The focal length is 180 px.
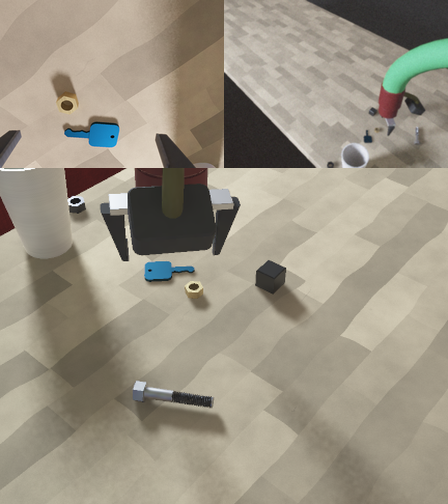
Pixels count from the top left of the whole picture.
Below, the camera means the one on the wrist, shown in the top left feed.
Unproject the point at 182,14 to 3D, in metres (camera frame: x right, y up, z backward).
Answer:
(0.052, 0.051, -0.132)

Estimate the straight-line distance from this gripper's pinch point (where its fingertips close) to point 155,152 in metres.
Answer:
0.118

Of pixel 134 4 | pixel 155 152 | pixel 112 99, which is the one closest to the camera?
pixel 134 4

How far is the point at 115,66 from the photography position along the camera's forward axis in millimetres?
146

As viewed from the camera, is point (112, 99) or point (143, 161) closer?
point (112, 99)

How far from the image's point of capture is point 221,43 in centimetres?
14.4

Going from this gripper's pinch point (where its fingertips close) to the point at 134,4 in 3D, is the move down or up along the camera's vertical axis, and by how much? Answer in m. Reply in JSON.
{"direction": "up", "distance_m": 0.085}

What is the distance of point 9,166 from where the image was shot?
0.605ft

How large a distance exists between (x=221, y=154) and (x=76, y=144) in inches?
6.28

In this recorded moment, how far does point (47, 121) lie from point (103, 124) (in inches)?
2.03

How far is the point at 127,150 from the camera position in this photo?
0.613 feet

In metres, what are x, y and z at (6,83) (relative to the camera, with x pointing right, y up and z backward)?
(-0.085, 0.000, -0.146)

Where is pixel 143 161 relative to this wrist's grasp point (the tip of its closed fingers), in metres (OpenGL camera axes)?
(0.047, -0.056, -0.095)

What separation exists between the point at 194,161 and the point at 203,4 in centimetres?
16.3

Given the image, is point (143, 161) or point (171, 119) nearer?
point (171, 119)

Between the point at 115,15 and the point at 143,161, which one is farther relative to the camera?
the point at 143,161

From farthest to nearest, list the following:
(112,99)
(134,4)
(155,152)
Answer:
(155,152) > (112,99) > (134,4)

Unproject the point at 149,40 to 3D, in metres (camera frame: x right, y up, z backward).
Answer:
(0.029, 0.034, -0.139)

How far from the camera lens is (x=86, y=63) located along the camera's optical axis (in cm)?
14.3

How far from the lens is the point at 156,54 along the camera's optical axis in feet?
0.473

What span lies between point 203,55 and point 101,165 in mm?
149

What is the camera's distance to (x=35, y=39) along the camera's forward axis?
13.2 cm

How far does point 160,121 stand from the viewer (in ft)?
0.572

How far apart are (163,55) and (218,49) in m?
0.046

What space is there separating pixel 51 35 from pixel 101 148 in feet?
0.390

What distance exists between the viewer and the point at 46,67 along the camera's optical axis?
0.142 m
